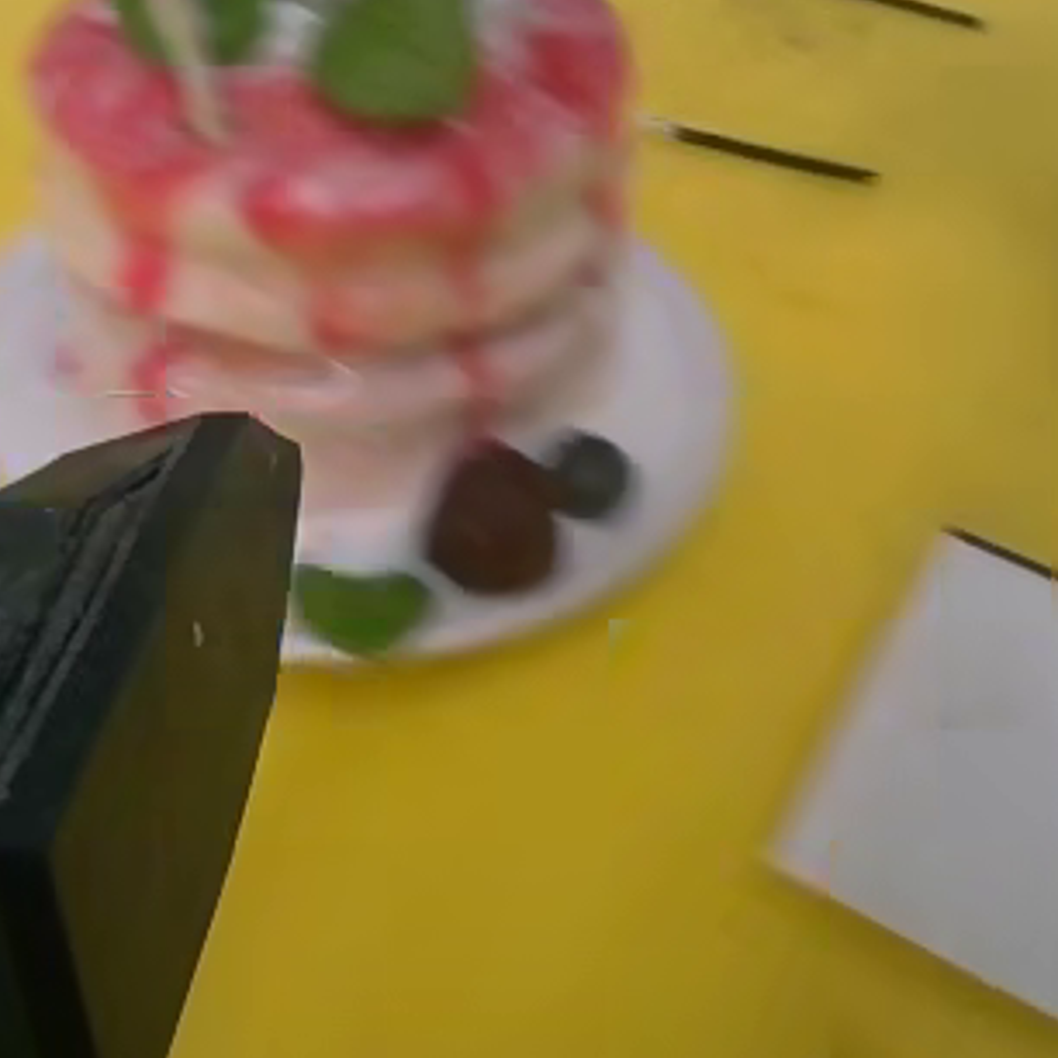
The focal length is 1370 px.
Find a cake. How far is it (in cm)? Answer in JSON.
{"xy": [375, 264], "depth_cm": 16.6}
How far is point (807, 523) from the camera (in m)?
0.22
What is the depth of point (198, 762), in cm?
7.7
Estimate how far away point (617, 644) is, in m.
0.19
